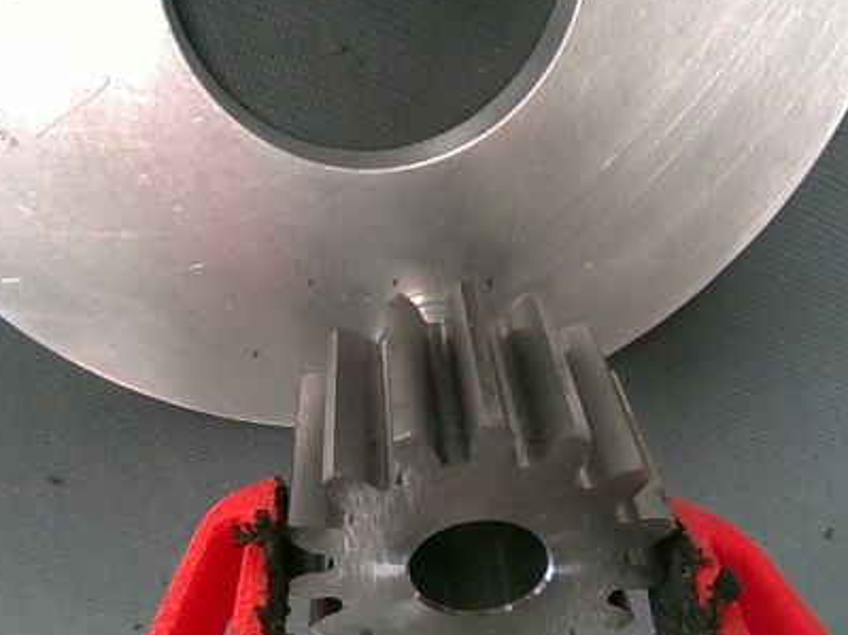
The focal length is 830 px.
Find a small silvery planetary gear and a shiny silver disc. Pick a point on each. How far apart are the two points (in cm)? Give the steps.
Small silvery planetary gear: at (483, 510), depth ≈ 8.0 cm
Shiny silver disc: at (43, 134), depth ≈ 10.2 cm
Offset across the image ≈ 6.6 cm
Depth offset = 10.2 − 8.0 = 2.2 cm
Distance = √(offset across the image² + depth offset²) = √(6.6² + 2.2²) = 7.0 cm
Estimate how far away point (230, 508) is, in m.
0.09
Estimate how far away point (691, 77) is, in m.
0.11
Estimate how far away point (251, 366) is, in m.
0.12
